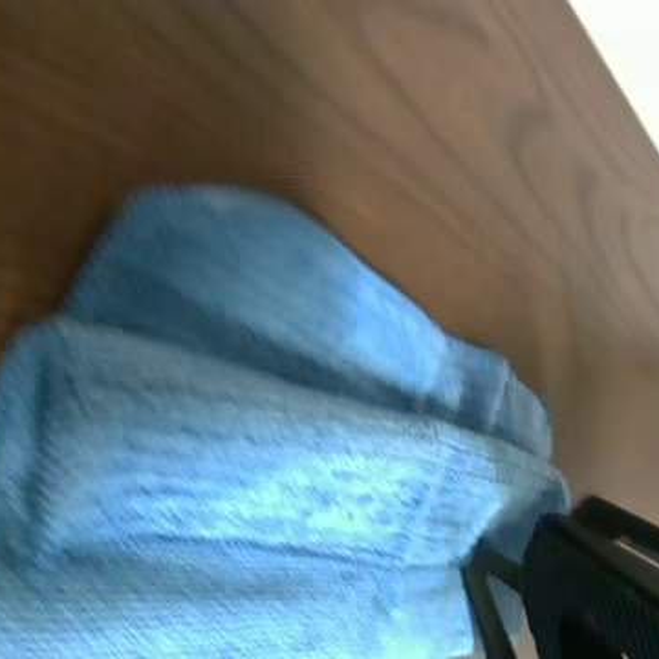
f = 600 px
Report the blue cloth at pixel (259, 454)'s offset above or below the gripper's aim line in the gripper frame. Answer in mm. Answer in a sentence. In the tool frame, the vertical correction needed to align with the blue cloth at pixel (259, 454) is 31 mm down.
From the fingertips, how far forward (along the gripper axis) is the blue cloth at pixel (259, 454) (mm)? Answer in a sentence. Along where the gripper points, the separation between its tips and the blue cloth at pixel (259, 454) is 62 mm.
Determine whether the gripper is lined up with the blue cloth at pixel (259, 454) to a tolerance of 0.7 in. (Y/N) N.
